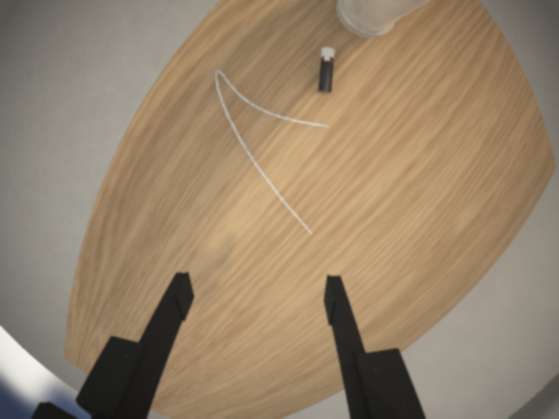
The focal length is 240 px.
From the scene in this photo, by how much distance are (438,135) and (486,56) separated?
0.22 metres

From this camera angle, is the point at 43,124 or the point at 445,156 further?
the point at 43,124

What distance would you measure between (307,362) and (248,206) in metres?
0.43

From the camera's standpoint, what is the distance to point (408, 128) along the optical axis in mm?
334

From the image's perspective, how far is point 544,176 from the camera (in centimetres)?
36.7

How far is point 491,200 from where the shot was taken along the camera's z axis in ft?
1.26

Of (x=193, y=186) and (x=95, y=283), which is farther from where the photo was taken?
(x=95, y=283)

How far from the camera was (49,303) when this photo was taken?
1.32 m

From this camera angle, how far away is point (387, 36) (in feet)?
0.92

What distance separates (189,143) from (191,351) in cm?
48.5

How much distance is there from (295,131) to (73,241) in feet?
5.03

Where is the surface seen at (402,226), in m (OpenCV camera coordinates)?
(0.218, 0.030, 0.395)

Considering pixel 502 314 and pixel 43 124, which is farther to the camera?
pixel 43 124

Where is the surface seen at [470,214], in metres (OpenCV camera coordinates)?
(0.391, 0.010, 0.393)

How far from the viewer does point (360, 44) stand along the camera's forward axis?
0.29 meters

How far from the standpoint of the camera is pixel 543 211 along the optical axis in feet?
1.20

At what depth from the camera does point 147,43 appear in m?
0.78
